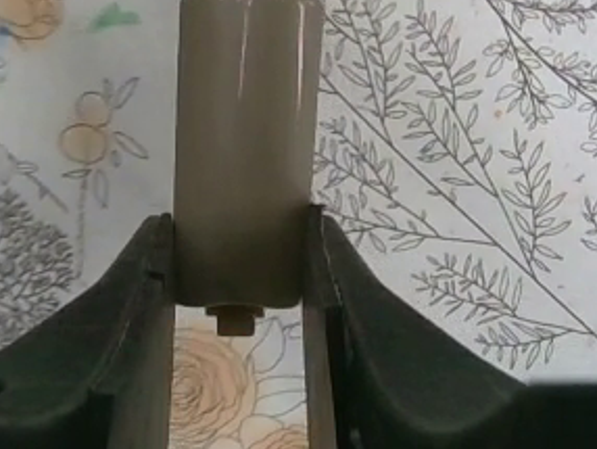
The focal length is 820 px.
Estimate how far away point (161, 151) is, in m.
0.222
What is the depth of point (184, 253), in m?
0.144
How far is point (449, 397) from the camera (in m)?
0.071
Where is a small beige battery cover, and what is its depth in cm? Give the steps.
Location: (247, 57)
Edge pixels: (175, 157), (311, 164)
Size in the image = √((311 - 175)² + (164 - 157)²) = 136 px
Actual size ≈ 2.3 cm
Distance from the camera = focal length × actual size / size in the image = 820 × 2.3 / 136 = 13.9 cm
